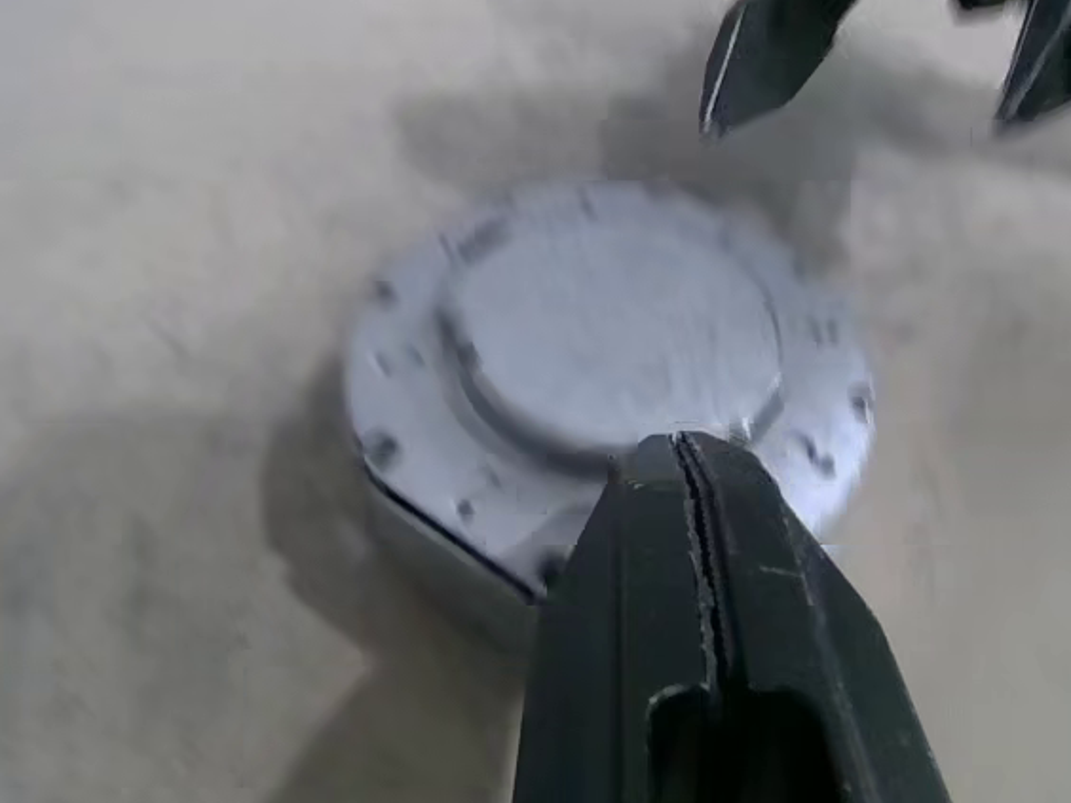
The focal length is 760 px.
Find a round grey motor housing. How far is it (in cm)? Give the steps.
Location: (593, 317)
Opposite edges: (363, 459), (843, 307)
Size in pixels = √((843 − 363)² + (459 − 307)²) = 503 px
Real size ≈ 8.6 cm
Distance from the camera = focal length × real size ÷ size in pixels = 760 × 8.6 ÷ 503 = 13.0 cm
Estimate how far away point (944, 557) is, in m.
0.151
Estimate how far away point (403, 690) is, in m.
0.126
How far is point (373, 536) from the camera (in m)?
0.143
